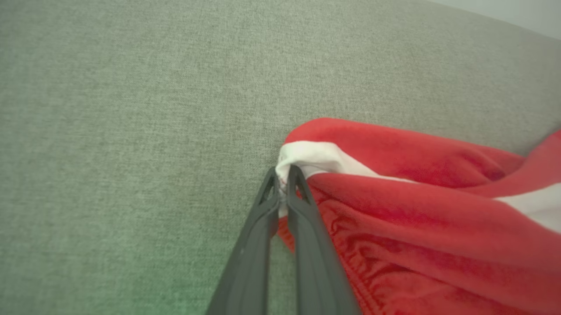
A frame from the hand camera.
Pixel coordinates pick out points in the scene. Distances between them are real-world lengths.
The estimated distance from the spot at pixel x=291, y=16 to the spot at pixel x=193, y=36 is 76 mm.
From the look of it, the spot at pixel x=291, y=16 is 161 mm from the camera.
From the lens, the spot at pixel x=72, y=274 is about 83 mm away.
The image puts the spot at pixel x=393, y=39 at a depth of 175 mm.
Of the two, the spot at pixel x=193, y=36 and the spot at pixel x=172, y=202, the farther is the spot at pixel x=193, y=36.
